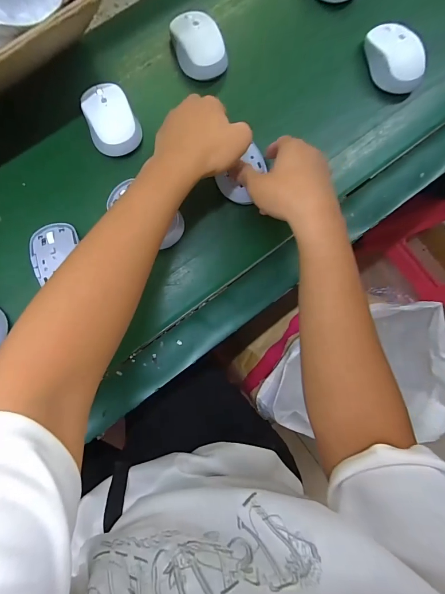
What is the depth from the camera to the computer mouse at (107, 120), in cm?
42.6
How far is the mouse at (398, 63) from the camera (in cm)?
44.1
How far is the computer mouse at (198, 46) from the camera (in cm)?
44.4
